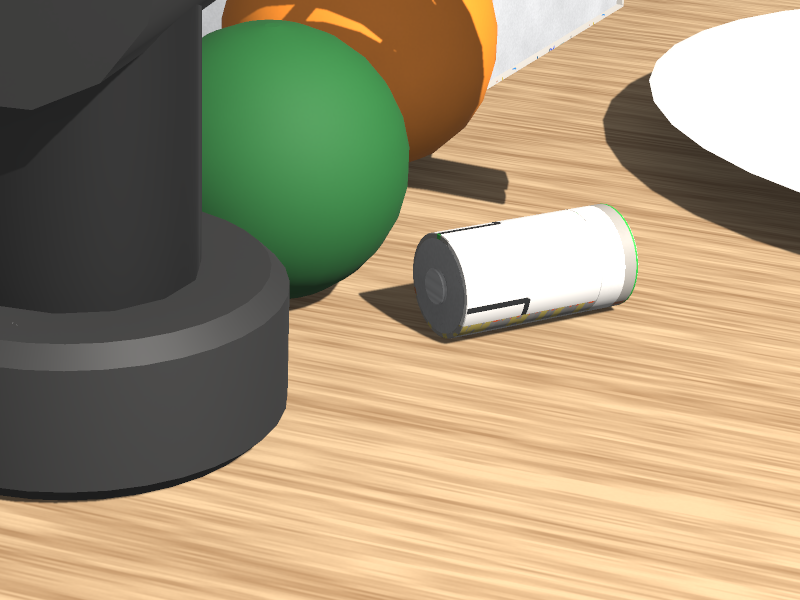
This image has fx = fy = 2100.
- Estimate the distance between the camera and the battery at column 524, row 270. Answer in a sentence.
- The distance between the lens and the battery at column 524, row 270 is 50.2 centimetres.
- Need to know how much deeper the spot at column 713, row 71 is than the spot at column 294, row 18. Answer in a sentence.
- From the camera, the spot at column 713, row 71 is more distant than the spot at column 294, row 18 by 9.8 centimetres.
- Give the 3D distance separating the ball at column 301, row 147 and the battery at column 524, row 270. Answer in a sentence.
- The vector from the ball at column 301, row 147 to the battery at column 524, row 270 has a length of 6.2 centimetres.
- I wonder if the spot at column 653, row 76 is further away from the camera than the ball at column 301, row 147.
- Yep.
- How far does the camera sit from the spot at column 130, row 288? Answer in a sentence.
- The spot at column 130, row 288 has a depth from the camera of 43.1 centimetres.
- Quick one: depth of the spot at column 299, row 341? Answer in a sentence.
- The camera sees the spot at column 299, row 341 at a depth of 50.5 centimetres.
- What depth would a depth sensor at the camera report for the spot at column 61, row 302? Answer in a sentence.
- In camera coordinates, the spot at column 61, row 302 has a depth of 42.7 centimetres.
